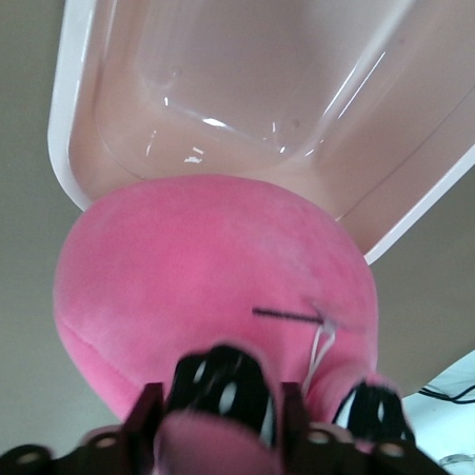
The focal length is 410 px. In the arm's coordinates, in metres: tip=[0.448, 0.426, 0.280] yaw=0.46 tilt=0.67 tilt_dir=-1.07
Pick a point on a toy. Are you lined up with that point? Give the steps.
Toy: pixel (217, 289)
Where the gripper would land if lowered vertically: (223, 103)
Offset right in the image ≈ -0.002 m
Offset up in the image ≈ 0.016 m, ignoring height (the point only appears below the landing spot because of the viewpoint)
Image right, in the arm's axes = (cos(yaw), sin(yaw)) = (cos(0.46), sin(0.46)) = (0.896, 0.444)
Image up, in the arm's axes = (-sin(yaw), cos(yaw)) = (-0.444, 0.896)
Move = offset right × image right + offset up × image up = -0.002 × (0.896, 0.444) + 0.016 × (-0.444, 0.896) = (-0.009, 0.013) m
New position = tip + move = (0.448, 0.426) + (-0.009, 0.013) = (0.439, 0.439) m
Distance to move = √((-0.009)² + 0.013²) = 0.016 m
Lined up (within 0.02 m)? 0.016 < 0.02, so yes
